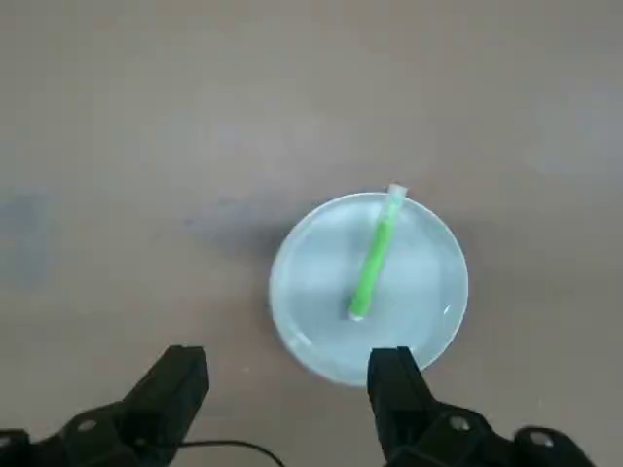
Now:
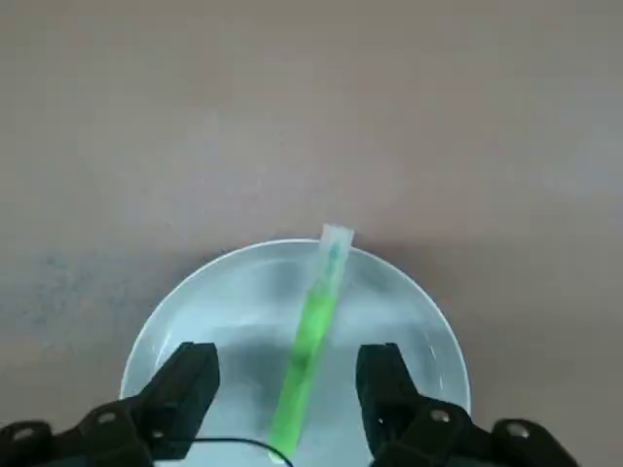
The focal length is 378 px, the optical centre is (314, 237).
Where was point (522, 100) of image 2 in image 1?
[512, 108]
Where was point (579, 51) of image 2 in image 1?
[552, 76]
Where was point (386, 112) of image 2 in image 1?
[426, 115]
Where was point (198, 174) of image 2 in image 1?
[309, 153]
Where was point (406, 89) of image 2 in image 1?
[439, 100]
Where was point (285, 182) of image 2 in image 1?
[362, 159]
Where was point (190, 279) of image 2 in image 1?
[310, 215]
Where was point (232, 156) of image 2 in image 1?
[330, 142]
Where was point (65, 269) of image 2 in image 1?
[231, 209]
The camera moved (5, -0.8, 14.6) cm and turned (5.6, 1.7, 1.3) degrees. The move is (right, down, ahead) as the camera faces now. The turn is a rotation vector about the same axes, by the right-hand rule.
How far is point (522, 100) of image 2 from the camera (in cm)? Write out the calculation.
In image 1: (512, 108)
Lens distortion: small
Without the rotation = (512, 108) rotated by (-5.6, -1.7, -1.3) degrees = (490, 145)
Disparity in y = 145 - 100 = 45 px
Pixels from centre = 145 - 237 = -92 px
Depth = (focal length * move down - pixels from centre * move ahead) / disparity = (378 * (-0.8) - (-92) * 14.6) / 45 = (-302.4 - (-1343.2)) / 45 = 1040.8 / 45 = 23.1 cm
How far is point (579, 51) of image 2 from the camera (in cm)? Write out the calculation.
In image 1: (552, 76)
Lens distortion: small
Without the rotation = (552, 76) rotated by (-5.6, -1.7, -1.3) degrees = (525, 116)
Disparity in y = 116 - 51 = 65 px
Pixels from centre = 116 - 237 = -121 px
Depth = (focal length * move down - pixels from centre * move ahead) / disparity = (378 * (-0.8) - (-121) * 14.6) / 65 = (-302.4 - (-1766.6)) / 65 = 1464.2 / 65 = 22.5 cm
